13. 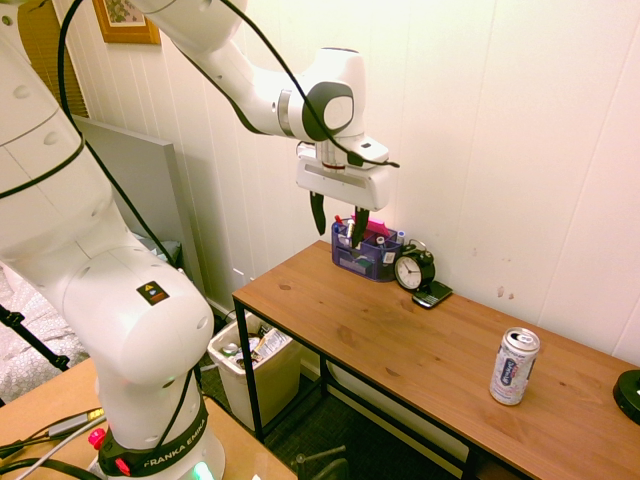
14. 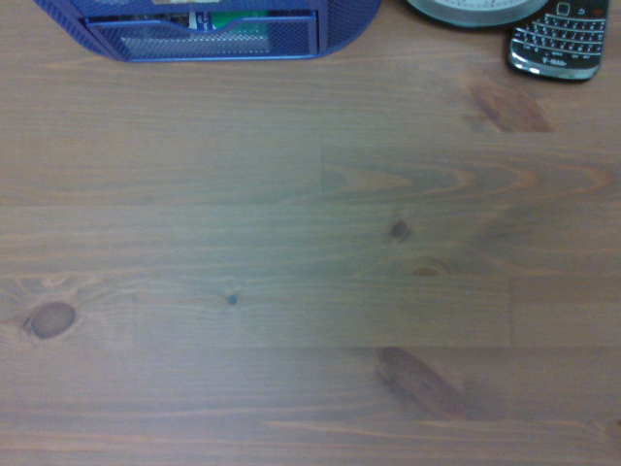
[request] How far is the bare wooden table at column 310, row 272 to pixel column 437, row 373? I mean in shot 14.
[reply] The estimated distance from pixel column 437, row 373 to the bare wooden table at column 310, row 272 is 0.102 meters.
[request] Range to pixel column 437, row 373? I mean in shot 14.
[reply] Pixel column 437, row 373 appears at a camera distance of 0.374 meters.
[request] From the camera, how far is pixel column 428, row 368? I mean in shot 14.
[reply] The z-distance from the camera to pixel column 428, row 368 is 0.375 meters.
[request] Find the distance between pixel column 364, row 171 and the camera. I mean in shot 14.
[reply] The camera sees pixel column 364, row 171 at a depth of 0.389 meters.
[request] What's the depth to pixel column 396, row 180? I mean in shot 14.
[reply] The depth of pixel column 396, row 180 is 0.388 meters.
